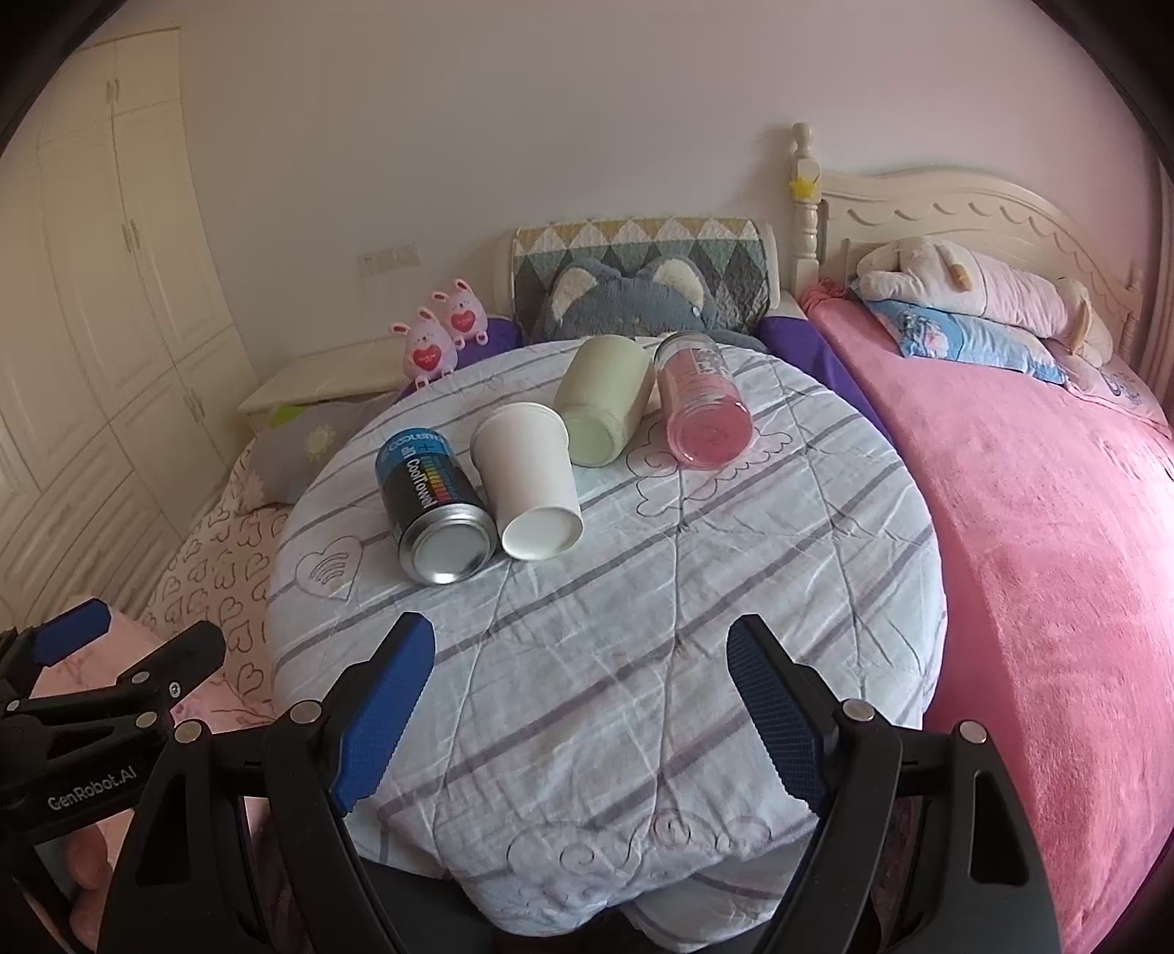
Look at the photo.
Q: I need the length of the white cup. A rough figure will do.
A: 11 centimeters
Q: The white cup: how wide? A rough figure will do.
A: 6 centimeters
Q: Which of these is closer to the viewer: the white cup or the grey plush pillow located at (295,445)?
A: The white cup
